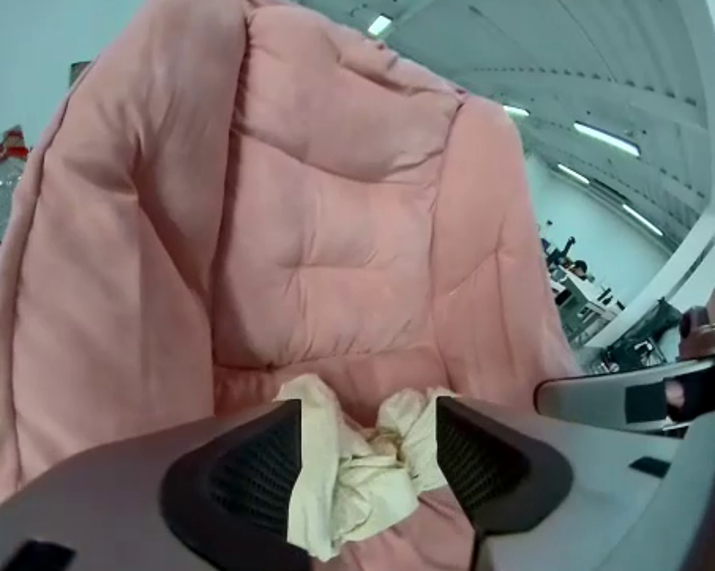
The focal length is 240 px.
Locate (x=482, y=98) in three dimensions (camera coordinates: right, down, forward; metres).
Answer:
(0.254, -0.389, 0.382)

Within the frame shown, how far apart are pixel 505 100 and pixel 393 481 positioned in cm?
603.0

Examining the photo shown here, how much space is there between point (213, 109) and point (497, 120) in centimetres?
48.0

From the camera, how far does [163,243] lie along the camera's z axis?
0.18 metres

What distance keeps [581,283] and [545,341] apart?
254.5cm

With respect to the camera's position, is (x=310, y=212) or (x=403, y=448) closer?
(x=403, y=448)

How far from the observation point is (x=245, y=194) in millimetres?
270

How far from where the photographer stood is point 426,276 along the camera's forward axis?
16.43 inches

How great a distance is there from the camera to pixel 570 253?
387.4 centimetres

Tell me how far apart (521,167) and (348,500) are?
572 mm

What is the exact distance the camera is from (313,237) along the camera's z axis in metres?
0.34

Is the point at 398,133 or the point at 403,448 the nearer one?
the point at 403,448

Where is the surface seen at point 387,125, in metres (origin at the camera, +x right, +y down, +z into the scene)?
(0.042, -0.236, 0.310)

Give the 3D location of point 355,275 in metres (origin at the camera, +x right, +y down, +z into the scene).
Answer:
(-0.003, -0.017, 0.391)

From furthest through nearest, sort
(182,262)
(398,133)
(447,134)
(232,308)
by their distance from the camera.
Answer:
(447,134), (398,133), (232,308), (182,262)

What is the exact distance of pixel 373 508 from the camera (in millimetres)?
191

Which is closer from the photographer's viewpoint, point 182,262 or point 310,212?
point 182,262

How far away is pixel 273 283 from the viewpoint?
0.31m

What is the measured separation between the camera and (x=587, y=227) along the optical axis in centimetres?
358.4

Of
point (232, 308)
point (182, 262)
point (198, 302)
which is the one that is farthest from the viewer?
point (232, 308)

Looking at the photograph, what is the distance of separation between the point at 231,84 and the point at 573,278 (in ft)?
9.43

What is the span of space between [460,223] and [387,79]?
0.26 m

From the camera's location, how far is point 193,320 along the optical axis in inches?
8.42
